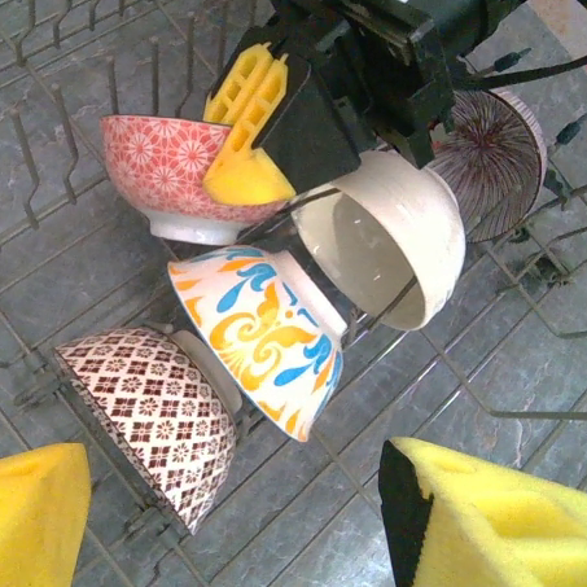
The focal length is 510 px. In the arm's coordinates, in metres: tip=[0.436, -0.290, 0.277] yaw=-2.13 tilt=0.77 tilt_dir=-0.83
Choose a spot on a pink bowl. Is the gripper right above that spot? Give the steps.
Pink bowl: pixel (158, 170)
Going straight down, the gripper lands at: (160, 445)
Offset right in the picture ≈ -0.006 m
Offset up in the picture ≈ 0.123 m
Picture right, in the arm's axes = (cos(yaw), sin(yaw)) = (cos(-2.13), sin(-2.13)) = (-0.531, -0.848)
Picture up, in the arm's axes = (-sin(yaw), cos(yaw)) = (0.848, -0.531)
Move = offset right · picture right + offset up · picture up = -0.006 · (-0.531, -0.848) + 0.123 · (0.848, -0.531) = (0.107, -0.060) m
Goal = tip + move = (0.436, -0.290) + (0.107, -0.060) = (0.543, -0.350) m
Length of the move = √(0.107² + (-0.060)²) = 0.123 m
Lined up (within 0.02 m)? 0.123 ≥ 0.02, so no
